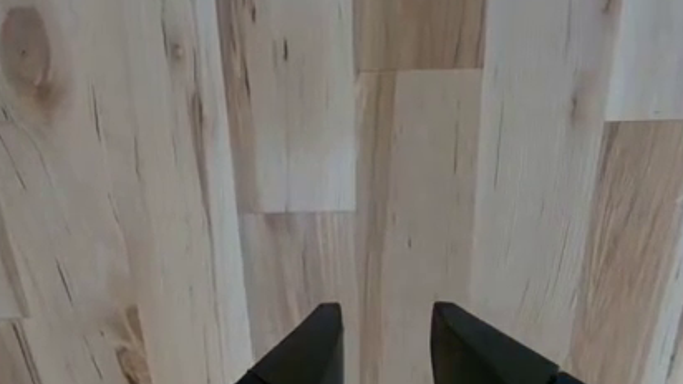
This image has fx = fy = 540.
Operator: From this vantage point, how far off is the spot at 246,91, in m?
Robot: That's 0.188m.
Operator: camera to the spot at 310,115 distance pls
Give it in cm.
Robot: It's roughly 19.0cm from the lens.
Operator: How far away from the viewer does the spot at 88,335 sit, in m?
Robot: About 0.217m from the camera.
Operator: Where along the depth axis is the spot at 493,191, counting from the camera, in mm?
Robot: About 199mm from the camera.
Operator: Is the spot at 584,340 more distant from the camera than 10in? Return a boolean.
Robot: False
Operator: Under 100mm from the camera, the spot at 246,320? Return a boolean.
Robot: False
